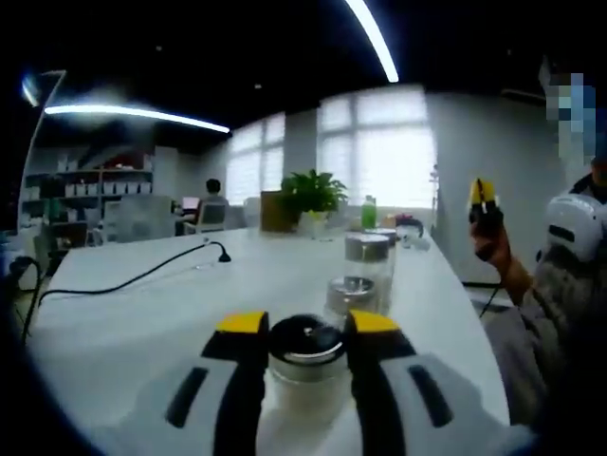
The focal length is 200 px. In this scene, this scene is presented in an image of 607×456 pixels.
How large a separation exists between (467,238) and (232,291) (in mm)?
2525

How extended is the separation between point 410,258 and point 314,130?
2.866m

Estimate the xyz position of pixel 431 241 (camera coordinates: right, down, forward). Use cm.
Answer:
(63.5, 8.3, 88.9)

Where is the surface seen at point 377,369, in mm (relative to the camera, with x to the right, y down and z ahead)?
(28, 57, 61)

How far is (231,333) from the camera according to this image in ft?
0.277

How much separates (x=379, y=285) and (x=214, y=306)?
249mm

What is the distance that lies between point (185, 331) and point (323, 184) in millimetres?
1029

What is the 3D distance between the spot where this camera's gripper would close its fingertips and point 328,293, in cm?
5.4

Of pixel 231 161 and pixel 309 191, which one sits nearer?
pixel 309 191

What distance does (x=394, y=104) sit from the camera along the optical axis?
2.196 m

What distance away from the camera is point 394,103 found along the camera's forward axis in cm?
219.1

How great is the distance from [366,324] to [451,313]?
0.256 metres

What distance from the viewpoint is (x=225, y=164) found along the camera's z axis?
4.235m

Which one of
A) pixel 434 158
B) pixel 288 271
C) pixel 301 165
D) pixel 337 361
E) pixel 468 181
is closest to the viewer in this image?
pixel 337 361

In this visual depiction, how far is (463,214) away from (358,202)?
1.432 meters

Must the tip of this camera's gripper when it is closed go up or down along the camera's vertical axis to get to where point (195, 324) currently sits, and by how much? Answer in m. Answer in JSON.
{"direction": "down", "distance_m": 0.084}

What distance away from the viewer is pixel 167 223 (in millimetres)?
1161

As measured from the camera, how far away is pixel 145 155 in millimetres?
3407

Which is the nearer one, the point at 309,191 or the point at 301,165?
the point at 309,191

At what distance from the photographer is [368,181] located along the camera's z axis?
253.7cm

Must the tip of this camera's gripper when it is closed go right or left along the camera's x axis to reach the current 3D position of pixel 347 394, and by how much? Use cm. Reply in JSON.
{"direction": "right", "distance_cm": 3.7}

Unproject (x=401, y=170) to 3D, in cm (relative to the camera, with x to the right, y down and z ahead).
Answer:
(118.8, -70.3, 227.4)

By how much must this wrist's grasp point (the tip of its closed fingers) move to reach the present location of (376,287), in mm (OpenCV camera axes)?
(65, 6, 45)

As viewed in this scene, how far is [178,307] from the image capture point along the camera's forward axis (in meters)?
0.248

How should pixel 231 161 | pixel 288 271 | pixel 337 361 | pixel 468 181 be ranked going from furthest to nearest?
pixel 231 161 > pixel 468 181 > pixel 288 271 > pixel 337 361

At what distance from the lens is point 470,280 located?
178.7cm
